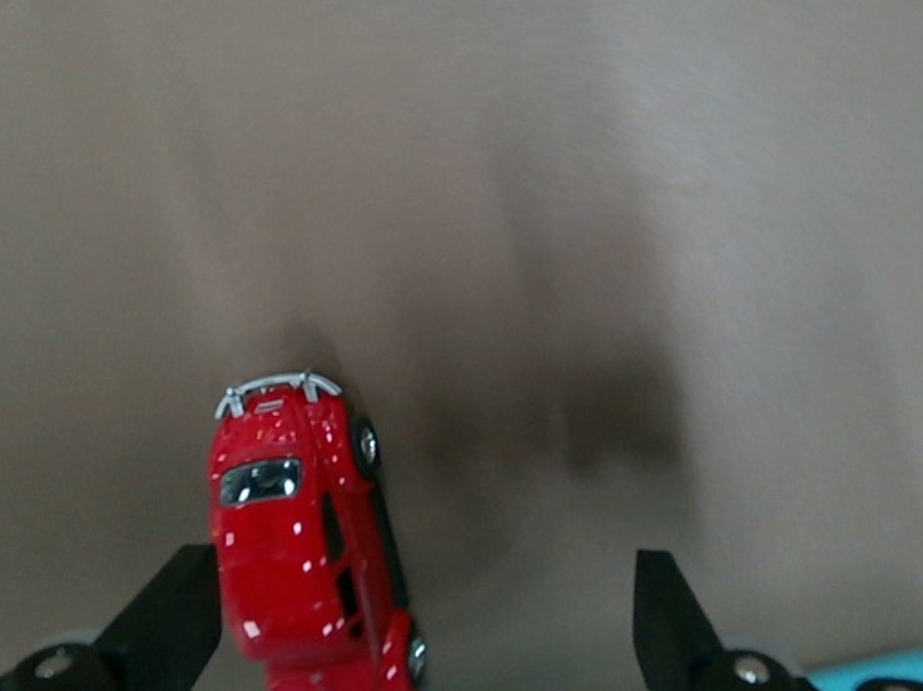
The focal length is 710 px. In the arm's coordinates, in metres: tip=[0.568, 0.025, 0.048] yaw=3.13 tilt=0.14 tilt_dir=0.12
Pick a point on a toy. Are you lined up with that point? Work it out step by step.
Toy: pixel (307, 555)
Spot straight below the gripper: (465, 487)
Offset right in the picture ≈ -0.032 m
Offset up in the picture ≈ 0.000 m
Picture right, in the arm's axes = (cos(yaw), sin(yaw)) = (cos(3.13), sin(3.13)) = (-1.000, 0.012)
Picture up, in the arm's axes = (-sin(yaw), cos(yaw)) = (-0.012, -1.000)
Move = offset right · picture right + offset up · picture up = -0.032 · (-1.000, 0.012) + 0.000 · (-0.012, -1.000) = (0.032, 0.000) m
Goal = tip + move = (0.568, 0.025) + (0.032, 0.000) = (0.600, 0.025) m
Distance to move = √(0.032² + 0.000²) = 0.032 m
Lined up (within 0.02 m)? 0.032 ≥ 0.02, so no
